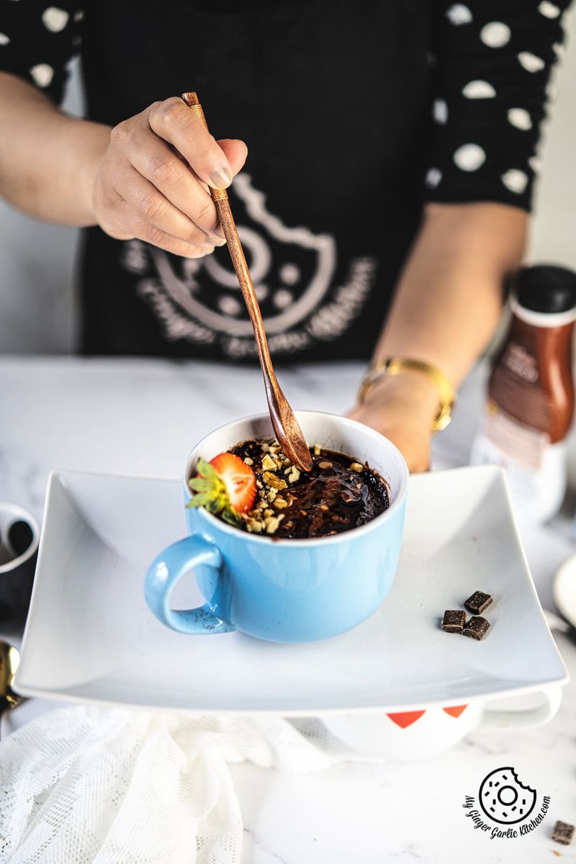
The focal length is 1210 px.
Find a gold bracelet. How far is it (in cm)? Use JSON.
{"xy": [414, 367], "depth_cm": 86.1}
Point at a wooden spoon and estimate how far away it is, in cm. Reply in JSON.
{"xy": [245, 279], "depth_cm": 60.2}
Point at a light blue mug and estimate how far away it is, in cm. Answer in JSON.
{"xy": [285, 567], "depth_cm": 56.1}
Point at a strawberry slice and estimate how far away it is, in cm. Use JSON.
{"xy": [236, 480], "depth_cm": 59.4}
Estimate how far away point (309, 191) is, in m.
0.970
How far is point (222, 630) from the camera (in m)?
0.604
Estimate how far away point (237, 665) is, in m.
0.592
